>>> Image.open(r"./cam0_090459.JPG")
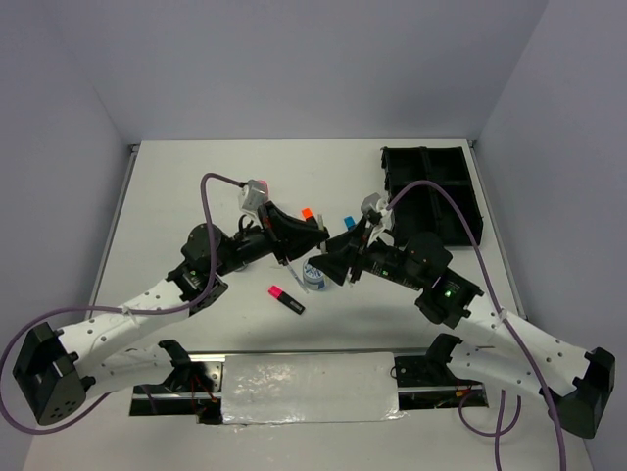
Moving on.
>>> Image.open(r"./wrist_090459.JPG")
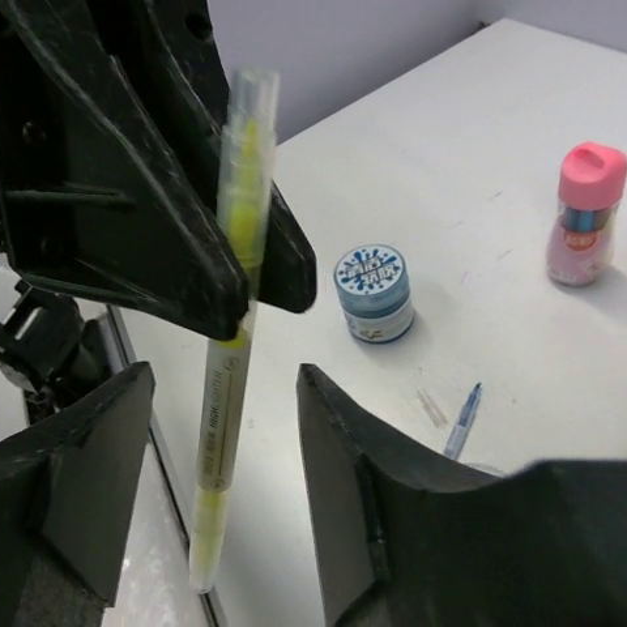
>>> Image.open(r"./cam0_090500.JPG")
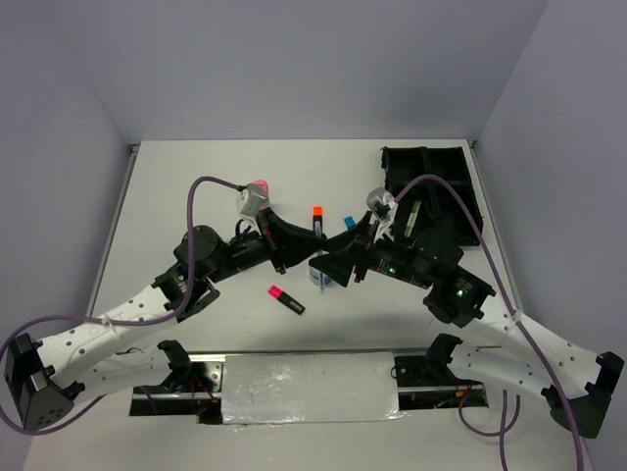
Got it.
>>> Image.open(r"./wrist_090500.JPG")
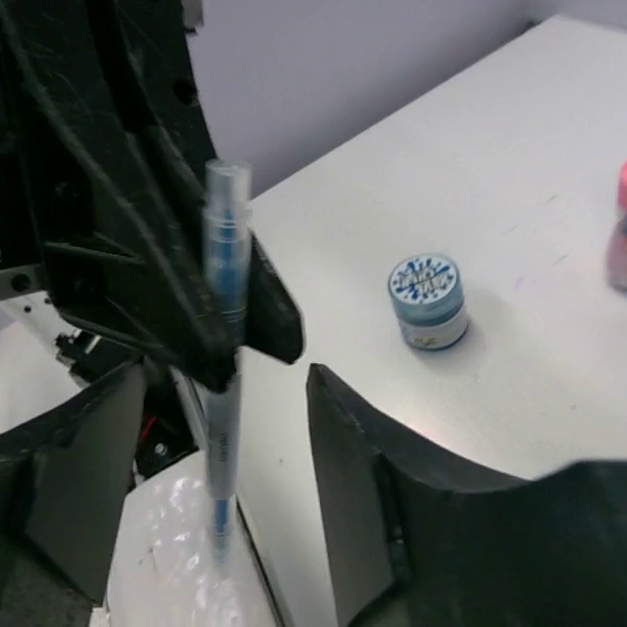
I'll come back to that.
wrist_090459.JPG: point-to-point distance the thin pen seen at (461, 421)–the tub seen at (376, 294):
0.12 m
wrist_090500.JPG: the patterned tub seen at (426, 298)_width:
0.06 m
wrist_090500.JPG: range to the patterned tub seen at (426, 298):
0.45 m
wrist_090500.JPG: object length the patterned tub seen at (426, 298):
0.09 m
